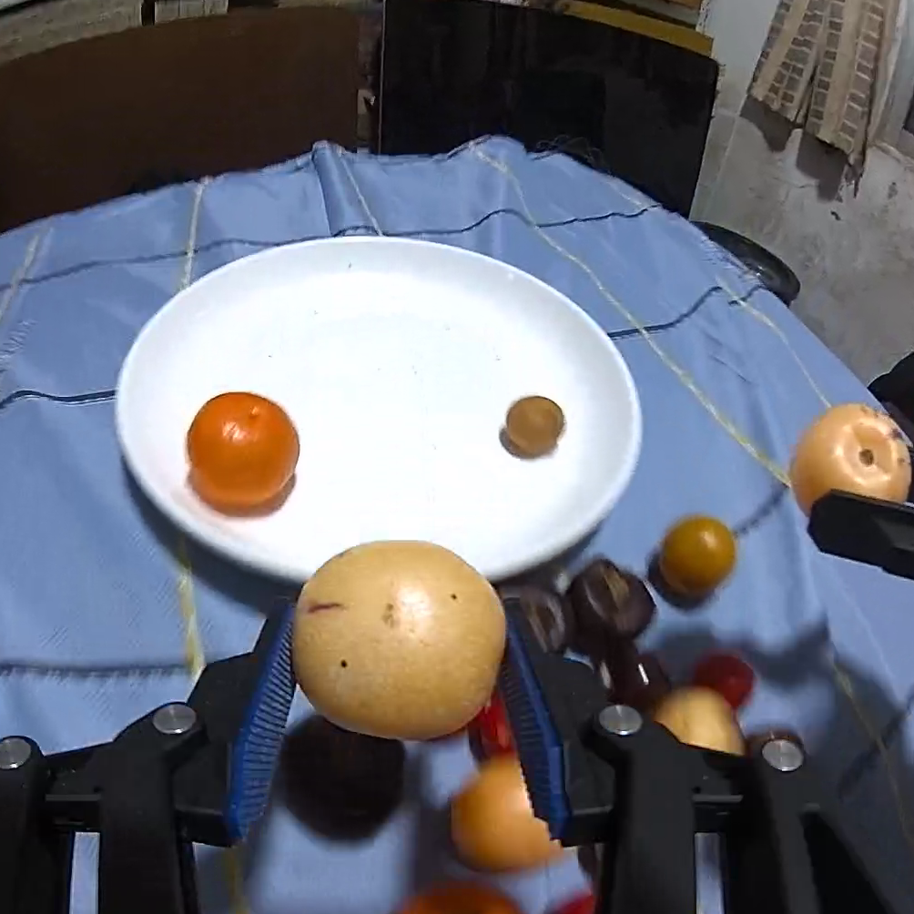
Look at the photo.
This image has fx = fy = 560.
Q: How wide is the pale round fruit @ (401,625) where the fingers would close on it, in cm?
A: 4.0
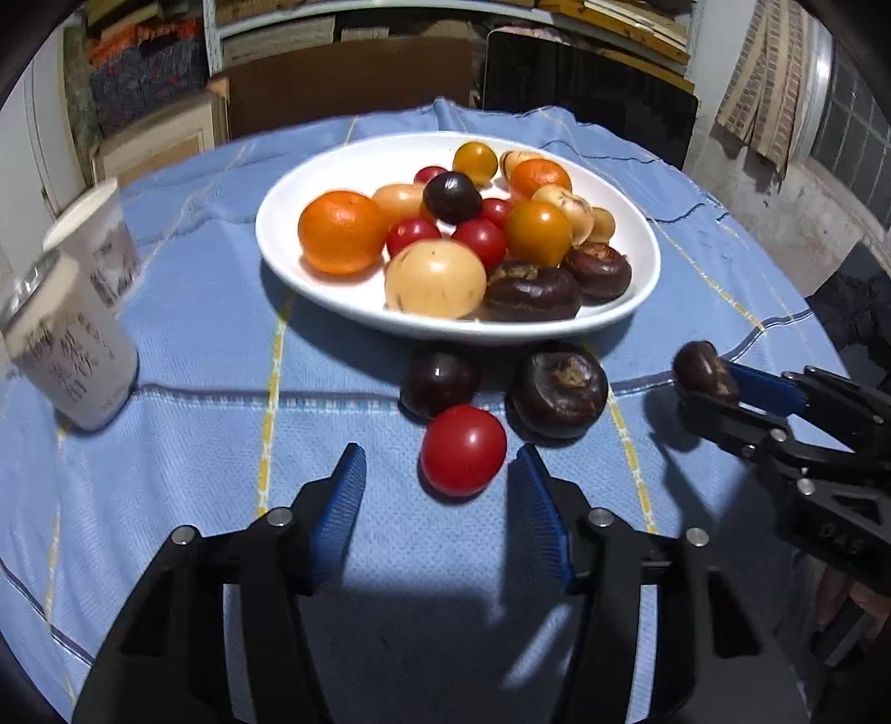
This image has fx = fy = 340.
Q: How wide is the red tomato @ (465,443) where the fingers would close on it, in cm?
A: 2.7
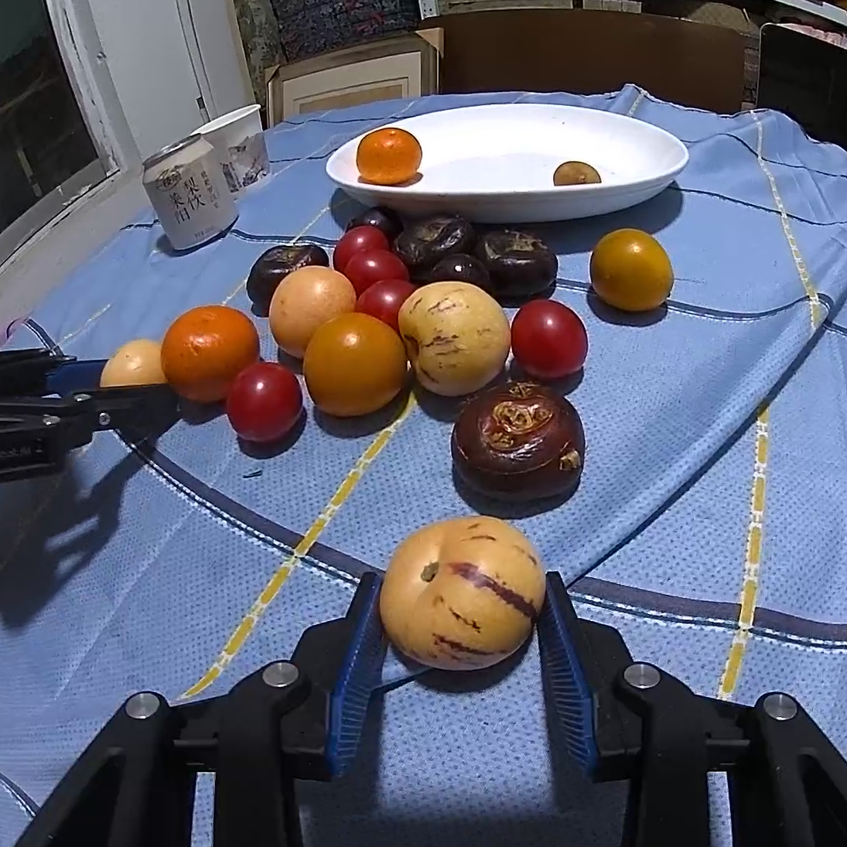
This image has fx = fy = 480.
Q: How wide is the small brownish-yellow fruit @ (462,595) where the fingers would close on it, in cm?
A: 3.8
